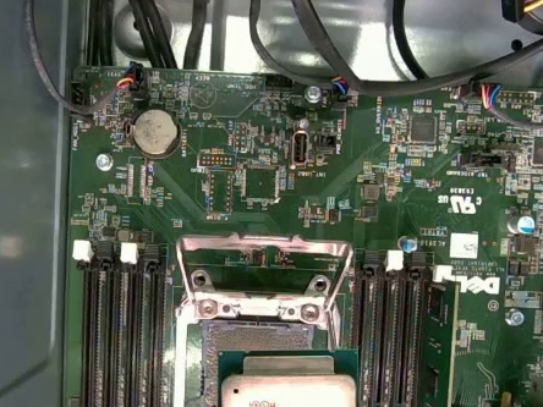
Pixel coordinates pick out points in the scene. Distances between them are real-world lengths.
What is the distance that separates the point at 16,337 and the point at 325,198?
0.469 feet

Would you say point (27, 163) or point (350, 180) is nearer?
point (27, 163)

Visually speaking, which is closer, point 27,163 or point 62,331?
point 27,163

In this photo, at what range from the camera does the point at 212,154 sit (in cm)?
22.5

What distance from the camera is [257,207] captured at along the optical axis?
22.5 cm

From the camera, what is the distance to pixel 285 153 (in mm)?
226

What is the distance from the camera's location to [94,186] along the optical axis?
22.3cm

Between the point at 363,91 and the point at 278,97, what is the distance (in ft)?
0.13

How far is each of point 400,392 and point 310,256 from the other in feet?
0.25

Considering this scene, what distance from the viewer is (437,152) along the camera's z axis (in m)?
0.23

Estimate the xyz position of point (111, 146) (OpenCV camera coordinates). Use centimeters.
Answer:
(-7.4, -2.6, 22.4)

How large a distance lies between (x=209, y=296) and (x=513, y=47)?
0.632 feet

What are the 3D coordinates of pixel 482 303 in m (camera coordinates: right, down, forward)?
(0.100, 0.047, 0.226)

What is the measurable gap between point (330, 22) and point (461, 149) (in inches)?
3.47

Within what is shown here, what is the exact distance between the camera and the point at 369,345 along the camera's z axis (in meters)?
0.22

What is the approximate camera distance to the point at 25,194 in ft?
0.61

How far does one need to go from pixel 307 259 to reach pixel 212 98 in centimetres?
8.7

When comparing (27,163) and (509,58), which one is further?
(509,58)

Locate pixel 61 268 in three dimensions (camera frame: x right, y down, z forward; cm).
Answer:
(-9.6, 3.0, 21.8)

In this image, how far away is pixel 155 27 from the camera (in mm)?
237

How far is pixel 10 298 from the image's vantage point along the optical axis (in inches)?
6.92
